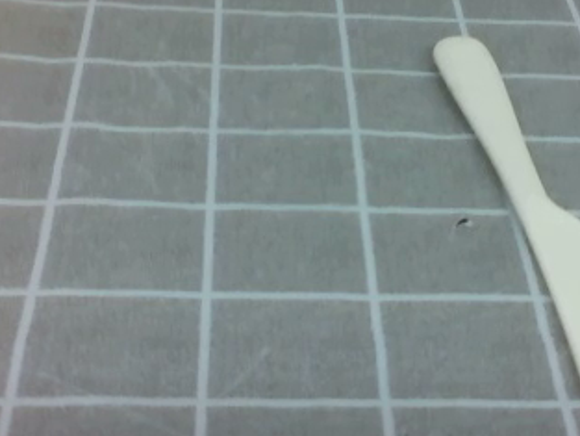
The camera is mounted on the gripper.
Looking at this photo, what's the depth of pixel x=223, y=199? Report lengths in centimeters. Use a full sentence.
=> The z-distance from the camera to pixel x=223, y=199 is 36.1 centimeters.
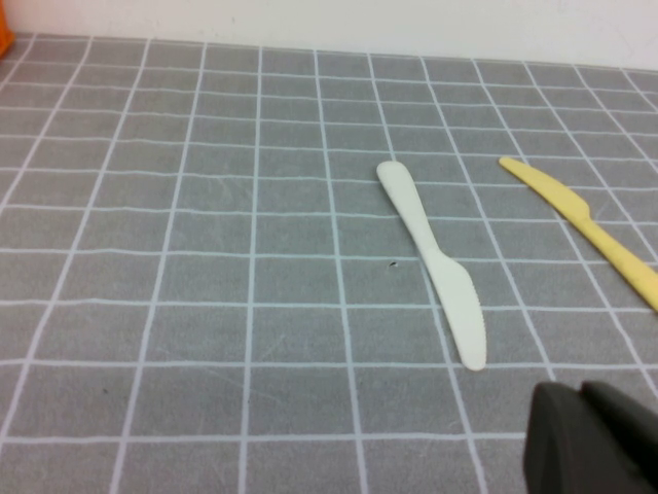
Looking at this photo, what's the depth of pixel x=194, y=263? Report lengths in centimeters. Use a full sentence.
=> The z-distance from the camera to pixel x=194, y=263 is 34.7 centimeters.
